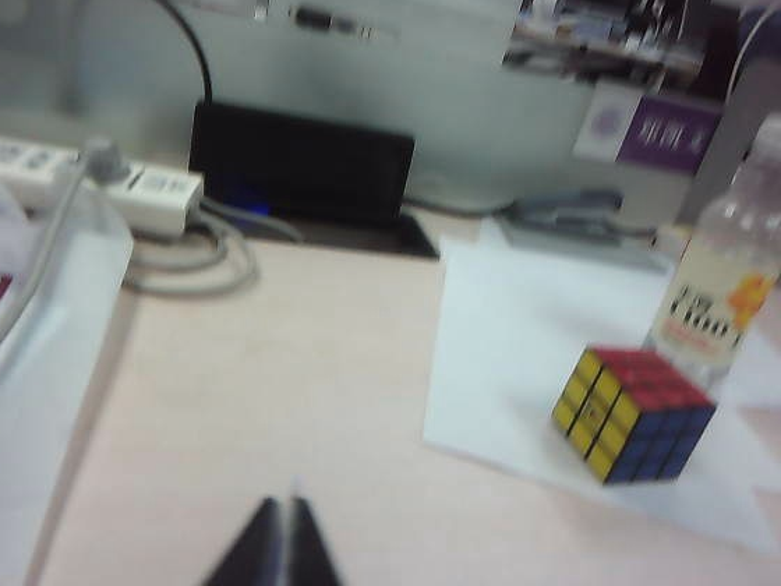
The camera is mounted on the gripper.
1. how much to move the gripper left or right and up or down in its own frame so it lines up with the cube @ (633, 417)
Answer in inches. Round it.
To center the cube @ (633, 417) on the tool axis, the gripper moves 7 inches right and 7 inches down.
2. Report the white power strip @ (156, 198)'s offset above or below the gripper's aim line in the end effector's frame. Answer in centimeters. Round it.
The TCP, moving up or down in the tool frame to center on the white power strip @ (156, 198), needs to go 13 centimeters down.
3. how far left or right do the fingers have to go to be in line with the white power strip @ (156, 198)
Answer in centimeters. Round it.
15 centimeters left to line up with the white power strip @ (156, 198).
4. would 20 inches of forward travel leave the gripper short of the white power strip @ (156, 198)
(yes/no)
no
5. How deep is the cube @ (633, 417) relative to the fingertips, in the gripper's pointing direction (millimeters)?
That'd be 206 millimeters.
